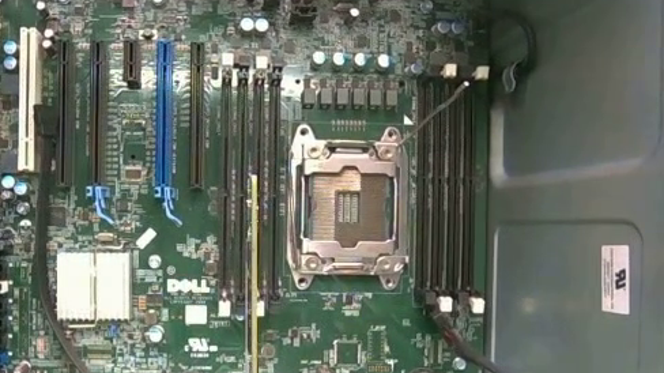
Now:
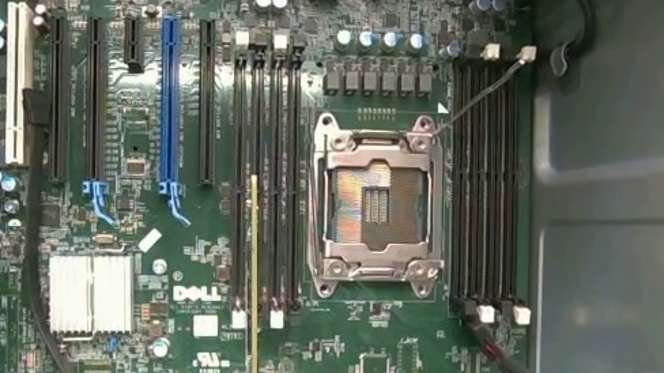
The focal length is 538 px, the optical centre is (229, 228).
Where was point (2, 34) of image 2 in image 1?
[14, 56]
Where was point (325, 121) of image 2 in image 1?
[303, 132]
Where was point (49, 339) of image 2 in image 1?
[56, 326]
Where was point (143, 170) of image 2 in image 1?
[140, 176]
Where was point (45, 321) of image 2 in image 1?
[53, 310]
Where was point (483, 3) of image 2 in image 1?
[443, 26]
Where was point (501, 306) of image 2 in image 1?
[458, 297]
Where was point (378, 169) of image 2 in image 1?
[350, 175]
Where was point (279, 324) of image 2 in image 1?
[261, 313]
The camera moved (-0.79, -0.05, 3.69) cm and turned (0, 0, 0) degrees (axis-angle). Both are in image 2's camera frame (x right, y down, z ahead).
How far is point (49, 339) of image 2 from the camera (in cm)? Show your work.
In image 1: (56, 326)
Lens distortion: small
With the camera's turn undone = (56, 326) rotated by (0, 0, 0) degrees = (56, 326)
Shift in y = 326 - 339 = -13 px
Pixels from centre = 326 - 228 = 98 px
Depth = (focal length * move down - pixels from centre * move ahead) / shift = (538 * (-0.05) - 98 * 3.69) / (-13) = (-26.9 - 361.62) / (-13) = -388.52 / (-13) = 29.9 cm
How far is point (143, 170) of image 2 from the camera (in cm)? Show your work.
In image 1: (140, 176)
Lens distortion: small
With the camera's turn undone = (140, 176) rotated by (0, 0, 0) degrees = (140, 176)
Shift in y = 176 - 170 = 6 px, too small to triangulate
Depth by eye ~ 29.9 cm
